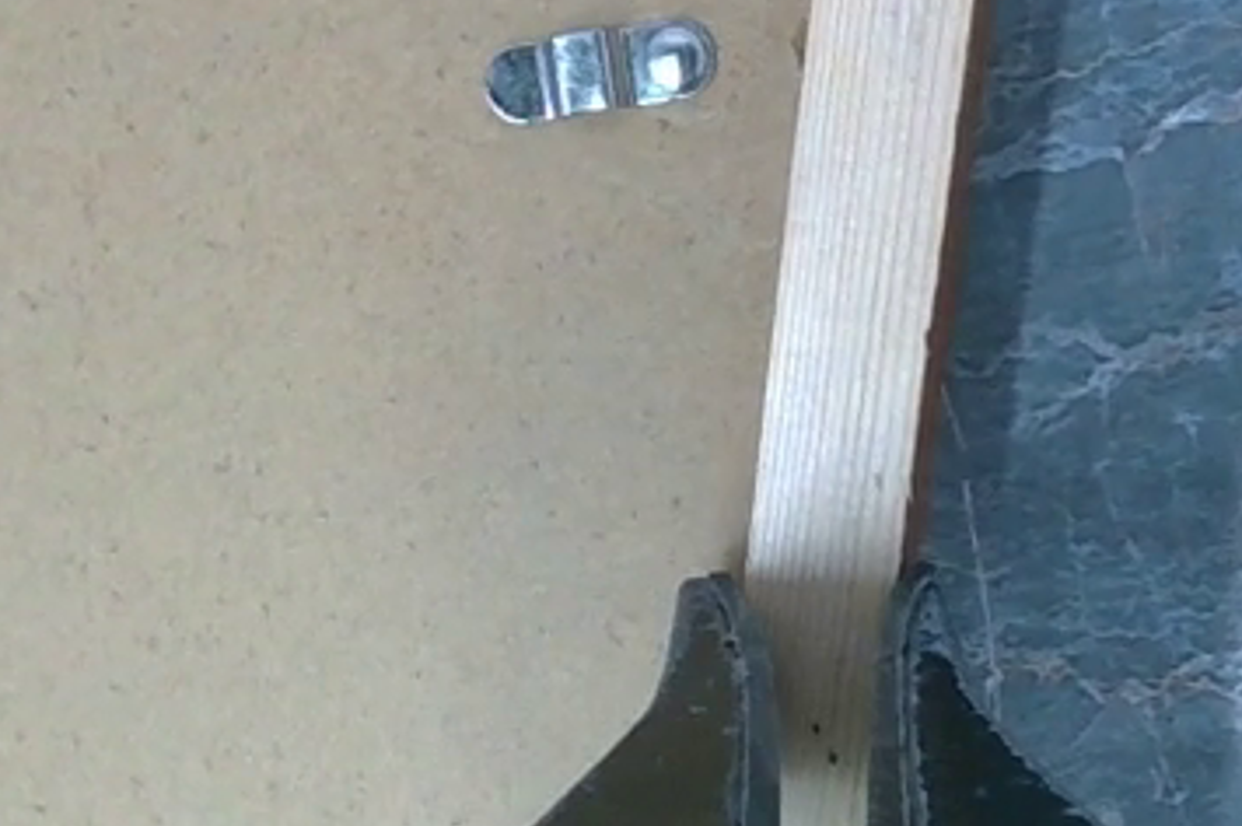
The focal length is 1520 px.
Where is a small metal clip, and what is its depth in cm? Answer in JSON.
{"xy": [593, 71], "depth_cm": 14.5}
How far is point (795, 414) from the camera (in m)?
0.137
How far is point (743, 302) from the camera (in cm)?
14.9
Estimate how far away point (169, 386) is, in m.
0.160
